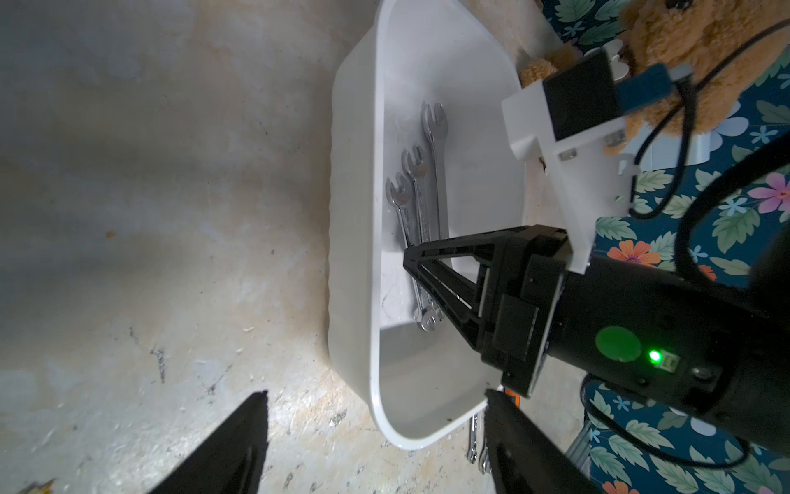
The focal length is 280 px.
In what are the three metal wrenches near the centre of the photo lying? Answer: The three metal wrenches are lying in a white plastic bin.
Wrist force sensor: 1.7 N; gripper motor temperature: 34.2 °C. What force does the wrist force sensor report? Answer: The wrist force sensor reports a force of 1.7 N.
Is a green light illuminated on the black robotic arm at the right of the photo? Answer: Yes, a green light is illuminated on the black robotic arm.
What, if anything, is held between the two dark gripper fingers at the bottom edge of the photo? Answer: Nothing is held between them.
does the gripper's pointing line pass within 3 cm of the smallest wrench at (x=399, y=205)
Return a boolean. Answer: True
